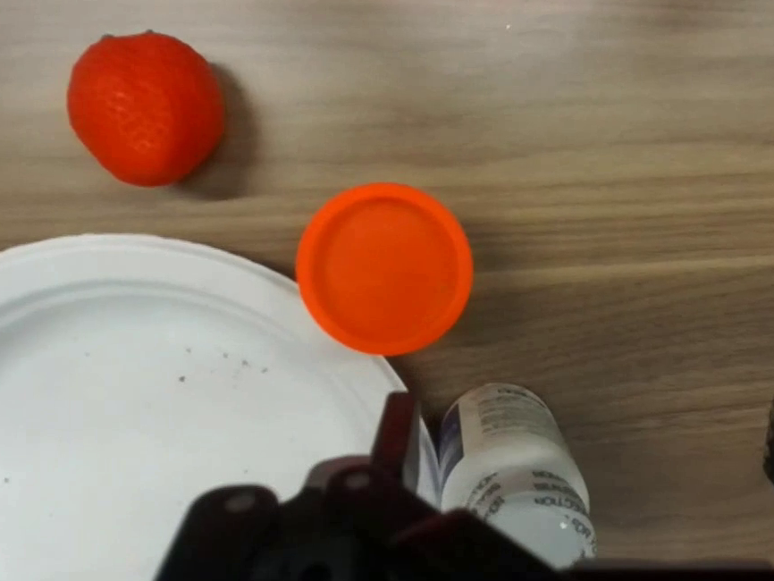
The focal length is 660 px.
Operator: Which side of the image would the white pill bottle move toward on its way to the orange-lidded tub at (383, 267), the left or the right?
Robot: left
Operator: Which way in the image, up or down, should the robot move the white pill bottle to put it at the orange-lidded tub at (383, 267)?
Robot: up
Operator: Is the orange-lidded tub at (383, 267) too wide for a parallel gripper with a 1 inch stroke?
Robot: yes
